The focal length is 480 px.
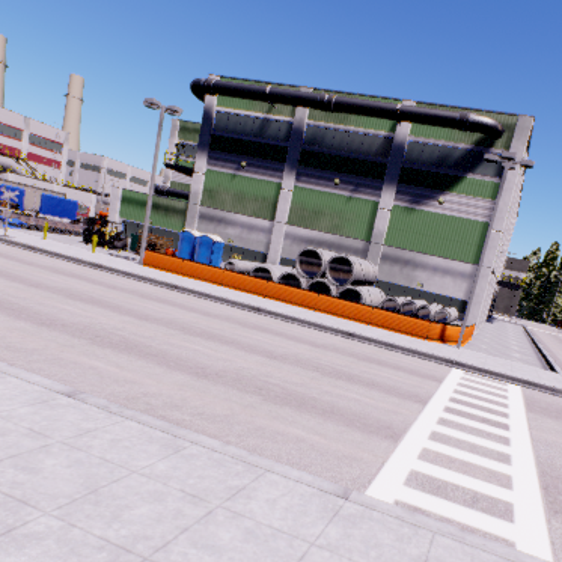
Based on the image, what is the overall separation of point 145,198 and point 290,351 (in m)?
32.0

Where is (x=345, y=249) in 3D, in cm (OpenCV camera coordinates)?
(507, -228, 3700)

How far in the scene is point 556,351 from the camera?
3787cm

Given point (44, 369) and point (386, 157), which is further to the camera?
point (386, 157)

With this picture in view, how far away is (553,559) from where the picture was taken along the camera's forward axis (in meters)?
5.89

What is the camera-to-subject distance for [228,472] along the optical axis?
6554mm

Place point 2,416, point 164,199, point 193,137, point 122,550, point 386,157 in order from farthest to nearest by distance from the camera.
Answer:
point 193,137
point 164,199
point 386,157
point 2,416
point 122,550

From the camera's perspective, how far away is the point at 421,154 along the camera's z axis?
34918 mm

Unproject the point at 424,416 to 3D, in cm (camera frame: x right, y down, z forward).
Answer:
(373, 352, 1181)

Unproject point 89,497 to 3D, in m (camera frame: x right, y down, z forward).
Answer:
(-2.12, 2.45, 5.46)

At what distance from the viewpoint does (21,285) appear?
63.2 feet

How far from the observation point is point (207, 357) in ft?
45.1

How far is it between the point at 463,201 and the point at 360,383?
77.2ft

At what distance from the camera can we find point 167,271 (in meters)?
32.5

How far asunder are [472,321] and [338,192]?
13.9m

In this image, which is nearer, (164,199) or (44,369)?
(44,369)

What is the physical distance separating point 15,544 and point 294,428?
5.59 meters

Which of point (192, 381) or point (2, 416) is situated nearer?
point (2, 416)

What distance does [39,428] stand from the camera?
704 centimetres

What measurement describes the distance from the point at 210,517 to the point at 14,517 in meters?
1.91

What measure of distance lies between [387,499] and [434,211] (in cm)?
2995

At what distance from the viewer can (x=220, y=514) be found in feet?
17.9

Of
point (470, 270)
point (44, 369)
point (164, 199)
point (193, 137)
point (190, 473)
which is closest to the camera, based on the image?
point (190, 473)
